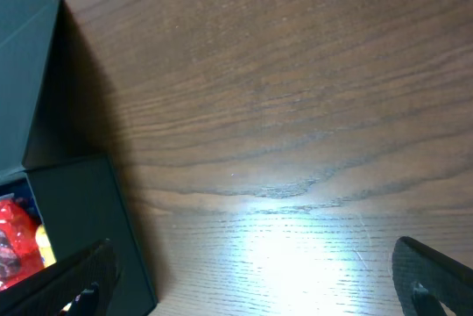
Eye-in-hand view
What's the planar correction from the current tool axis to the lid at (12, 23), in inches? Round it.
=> Left by 11 inches and up by 3 inches
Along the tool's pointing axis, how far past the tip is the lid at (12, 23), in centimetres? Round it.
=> 29 centimetres
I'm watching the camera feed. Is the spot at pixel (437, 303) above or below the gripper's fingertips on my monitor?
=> Below
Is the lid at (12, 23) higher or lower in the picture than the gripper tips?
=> Higher
